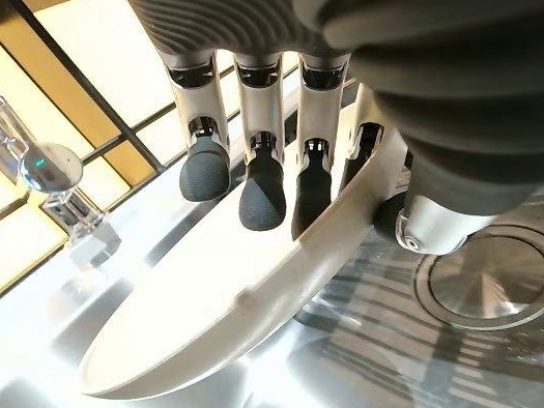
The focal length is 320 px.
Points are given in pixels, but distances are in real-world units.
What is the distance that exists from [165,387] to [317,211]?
3.10 inches

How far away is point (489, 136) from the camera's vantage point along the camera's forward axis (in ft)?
0.204

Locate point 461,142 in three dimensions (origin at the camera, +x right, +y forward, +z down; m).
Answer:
(0.039, 0.066, -0.013)

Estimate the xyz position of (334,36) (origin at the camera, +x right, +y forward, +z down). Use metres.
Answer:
(0.012, 0.063, -0.032)

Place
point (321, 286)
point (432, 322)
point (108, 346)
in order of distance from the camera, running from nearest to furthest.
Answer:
1. point (321, 286)
2. point (108, 346)
3. point (432, 322)

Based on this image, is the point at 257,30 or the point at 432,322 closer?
the point at 257,30

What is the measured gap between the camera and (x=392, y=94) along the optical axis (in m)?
0.070

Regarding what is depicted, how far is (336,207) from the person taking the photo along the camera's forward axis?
10.6 cm

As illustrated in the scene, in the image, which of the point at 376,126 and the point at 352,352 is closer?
the point at 376,126

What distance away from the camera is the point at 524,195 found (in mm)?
74

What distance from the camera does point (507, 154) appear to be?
6.6 cm

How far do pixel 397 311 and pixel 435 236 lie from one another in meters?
0.276

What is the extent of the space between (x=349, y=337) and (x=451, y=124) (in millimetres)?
321

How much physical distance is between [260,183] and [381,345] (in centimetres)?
27.3

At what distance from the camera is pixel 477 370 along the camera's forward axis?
0.268m

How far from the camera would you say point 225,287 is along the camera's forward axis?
0.214 m

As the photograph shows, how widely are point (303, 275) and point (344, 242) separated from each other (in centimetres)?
2.0

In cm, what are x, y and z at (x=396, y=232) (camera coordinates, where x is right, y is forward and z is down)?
(4.3, 11.1, 1.0)

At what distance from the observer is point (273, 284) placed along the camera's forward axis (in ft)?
0.318

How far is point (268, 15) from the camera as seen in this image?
0.074 meters

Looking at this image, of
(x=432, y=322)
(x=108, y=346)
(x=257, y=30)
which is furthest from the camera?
(x=432, y=322)

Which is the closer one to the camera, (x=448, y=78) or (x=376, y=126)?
(x=448, y=78)

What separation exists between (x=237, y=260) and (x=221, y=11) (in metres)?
0.175
